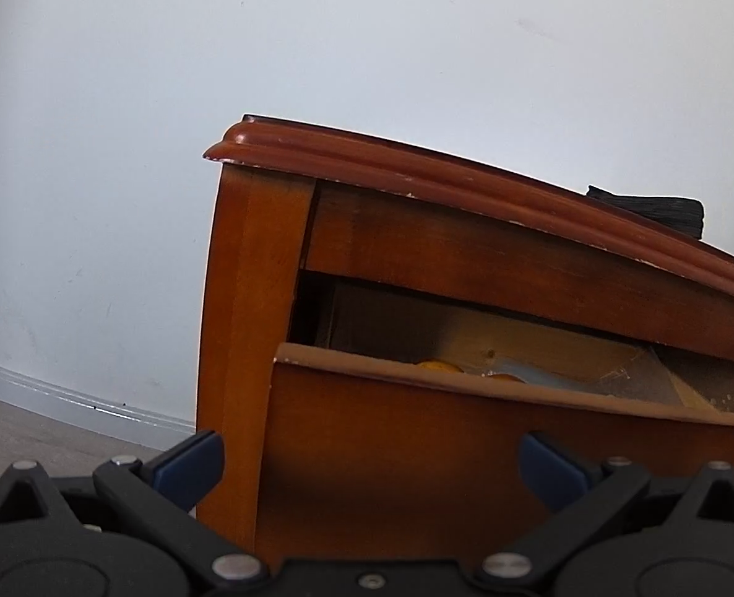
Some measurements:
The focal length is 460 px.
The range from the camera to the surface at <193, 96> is 51.8cm.
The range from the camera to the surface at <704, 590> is 4.2cm.
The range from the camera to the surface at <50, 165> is 52.1cm.
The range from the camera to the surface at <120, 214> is 56.3cm.
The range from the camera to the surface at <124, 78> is 49.4cm.
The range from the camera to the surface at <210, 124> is 53.6cm.
